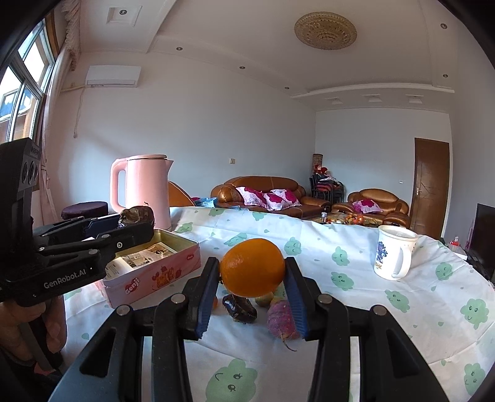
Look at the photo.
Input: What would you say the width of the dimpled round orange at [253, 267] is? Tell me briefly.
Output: About 1.5 in.
